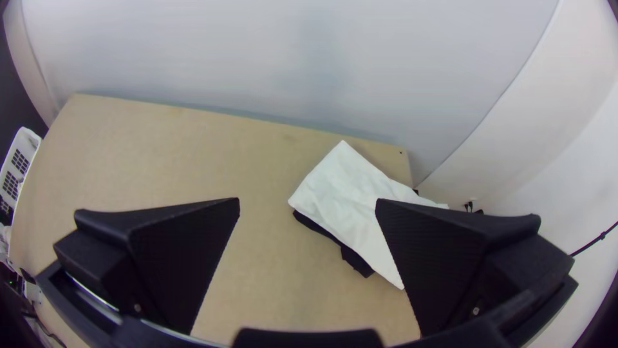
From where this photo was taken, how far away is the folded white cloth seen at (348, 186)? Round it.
approximately 0.40 meters
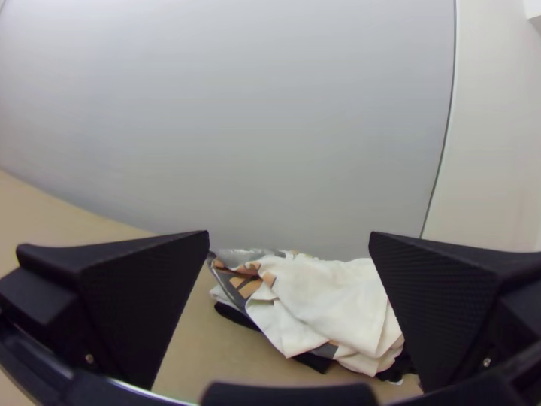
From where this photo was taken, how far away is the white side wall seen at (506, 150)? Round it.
approximately 0.49 meters
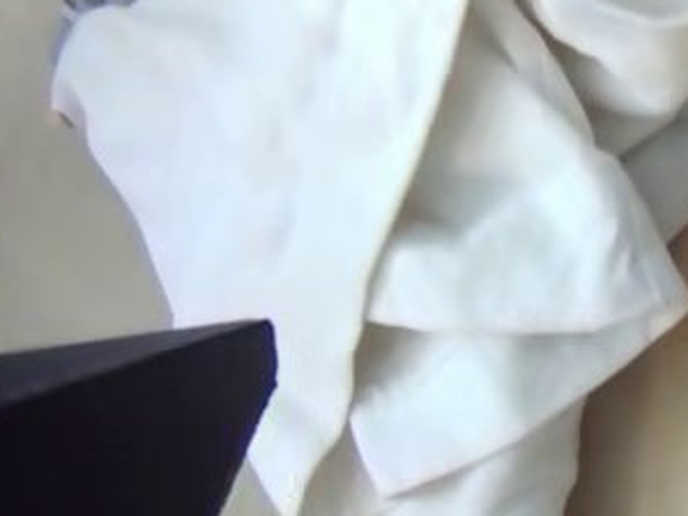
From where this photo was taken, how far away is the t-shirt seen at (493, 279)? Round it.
approximately 0.14 meters
